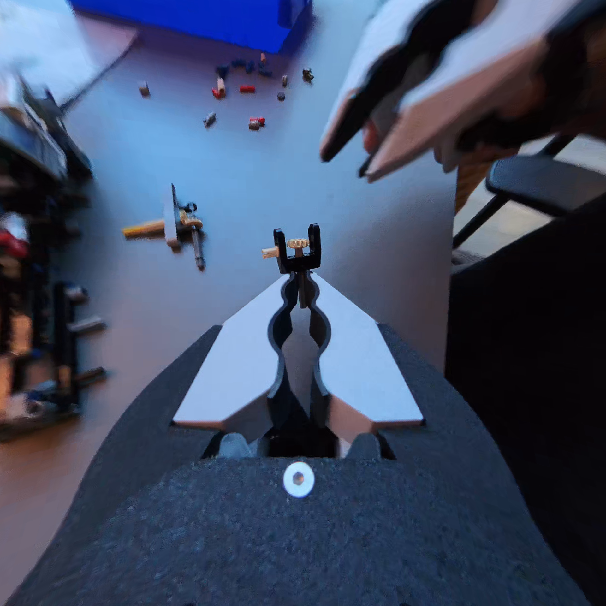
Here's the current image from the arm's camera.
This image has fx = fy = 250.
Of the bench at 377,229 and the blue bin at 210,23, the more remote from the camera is the blue bin.
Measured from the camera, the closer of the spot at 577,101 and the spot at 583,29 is the spot at 583,29.
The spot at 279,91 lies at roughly 27.3 centimetres from the camera.
